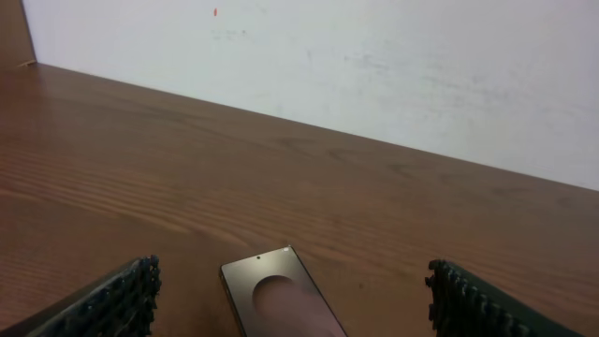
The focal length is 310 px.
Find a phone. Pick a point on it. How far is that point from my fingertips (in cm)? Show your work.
Where the fingertips would meet: pixel (298, 276), depth ≈ 9.5 cm
Phone: pixel (282, 309), depth ≈ 25.9 cm
Ahead = object depth - fingertip depth = 25.9 - 9.5 = 16.4 cm
Right of the fingertips ≈ -1.6 cm
Down from the fingertips ≈ 8.6 cm
Total distance = √(ahead² + right² + down²) = √(16.4² + (-1.6)² + 8.6²) = 18.6 cm
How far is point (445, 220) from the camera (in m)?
0.435
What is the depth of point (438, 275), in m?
0.091
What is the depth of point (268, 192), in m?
0.403
